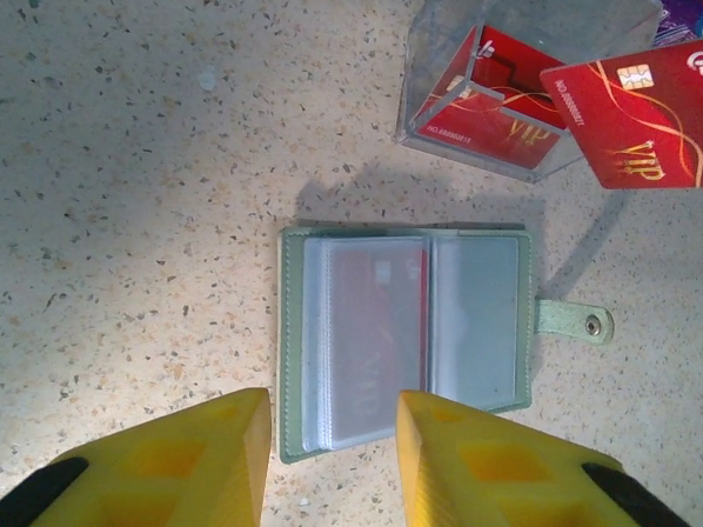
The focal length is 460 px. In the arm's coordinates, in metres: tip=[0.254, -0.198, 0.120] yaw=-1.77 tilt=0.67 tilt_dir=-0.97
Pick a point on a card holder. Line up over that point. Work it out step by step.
Card holder: pixel (409, 331)
Going straight down, the gripper lands at: (206, 326)
Gap right in the picture ≈ 0.095 m
Gap up in the picture ≈ -0.008 m
Picture right, in the arm's axes = (cos(yaw), sin(yaw)) = (cos(-1.77), sin(-1.77)) = (-0.198, -0.980)
Picture up, in the arm's axes = (-sin(yaw), cos(yaw)) = (0.980, -0.198)
Move = gap right × picture right + gap up × picture up = 0.095 × (-0.198, -0.980) + (-0.008) × (0.980, -0.198) = (-0.027, -0.092) m
Goal = tip + move = (0.254, -0.198) + (-0.027, -0.092) = (0.227, -0.290) m
Length of the move = √((-0.027)² + (-0.092)²) = 0.096 m
Lined up to begin with (within 0.02 m)? 0.096 ≥ 0.02, so no
